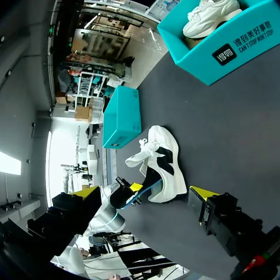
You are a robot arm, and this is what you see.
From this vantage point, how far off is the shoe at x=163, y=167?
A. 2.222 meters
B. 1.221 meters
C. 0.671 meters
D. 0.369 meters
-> D.
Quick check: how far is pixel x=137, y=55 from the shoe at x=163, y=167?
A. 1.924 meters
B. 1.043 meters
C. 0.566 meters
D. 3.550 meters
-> D.
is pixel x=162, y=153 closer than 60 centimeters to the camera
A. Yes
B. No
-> A.
